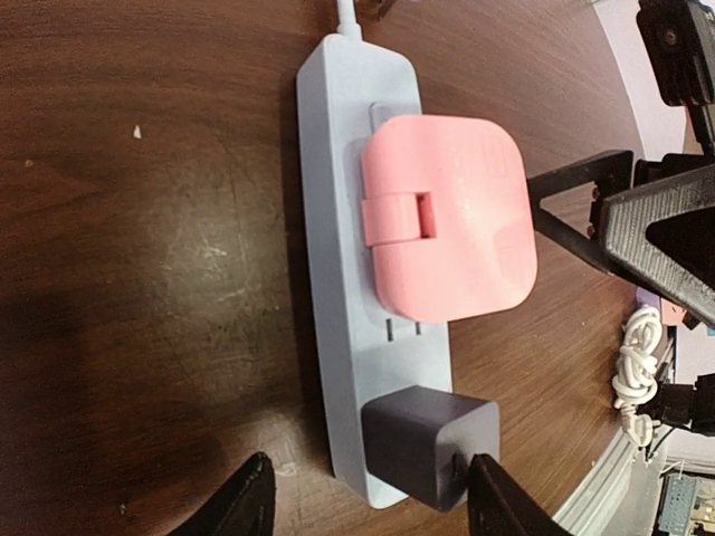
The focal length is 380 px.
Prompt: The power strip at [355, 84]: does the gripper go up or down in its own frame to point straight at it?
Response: Up

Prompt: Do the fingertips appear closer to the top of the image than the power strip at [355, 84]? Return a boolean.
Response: False

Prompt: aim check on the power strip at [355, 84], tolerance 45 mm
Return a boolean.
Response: False

